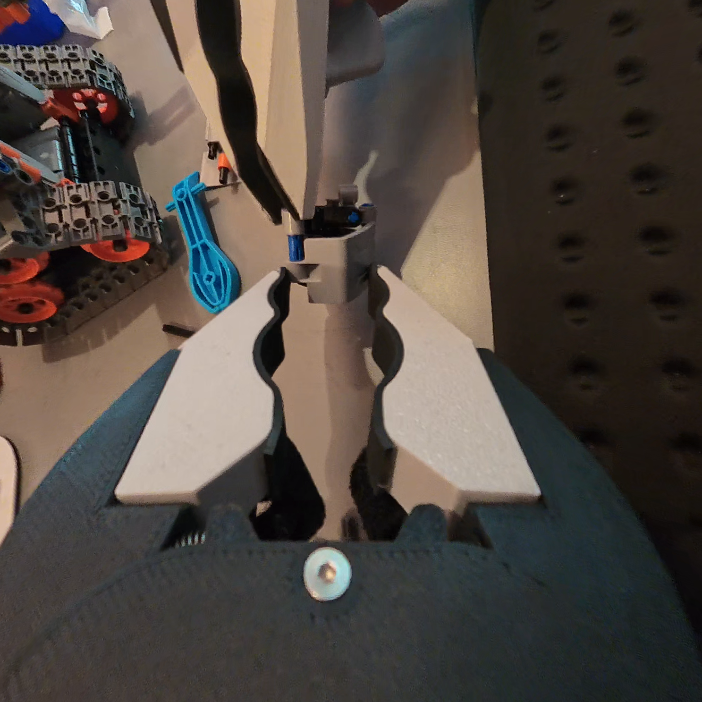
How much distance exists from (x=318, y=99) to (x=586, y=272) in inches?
4.11

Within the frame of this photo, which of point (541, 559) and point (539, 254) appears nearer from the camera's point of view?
point (541, 559)

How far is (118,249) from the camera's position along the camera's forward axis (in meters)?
0.199

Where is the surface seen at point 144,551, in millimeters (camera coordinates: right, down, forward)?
(-30, 28, 57)

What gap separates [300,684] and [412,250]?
0.156m

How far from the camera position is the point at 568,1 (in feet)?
0.460

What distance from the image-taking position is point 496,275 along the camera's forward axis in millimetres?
146

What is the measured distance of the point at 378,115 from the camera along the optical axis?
0.606 ft

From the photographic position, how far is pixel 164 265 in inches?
8.44

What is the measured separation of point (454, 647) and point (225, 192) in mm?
225

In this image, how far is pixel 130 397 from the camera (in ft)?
0.260

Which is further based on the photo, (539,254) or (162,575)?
(539,254)

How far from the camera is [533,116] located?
5.54 inches

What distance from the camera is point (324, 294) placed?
0.451ft

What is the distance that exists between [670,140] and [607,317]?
64 millimetres

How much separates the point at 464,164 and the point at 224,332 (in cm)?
13.7

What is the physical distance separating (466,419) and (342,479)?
106mm

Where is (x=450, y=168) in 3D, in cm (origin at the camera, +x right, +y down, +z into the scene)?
(4.6, -8.6, 17.0)

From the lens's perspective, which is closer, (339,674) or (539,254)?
(339,674)

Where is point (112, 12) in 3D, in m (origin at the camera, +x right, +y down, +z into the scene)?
(-0.196, -0.279, 0.271)

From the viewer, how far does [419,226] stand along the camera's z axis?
6.79 inches
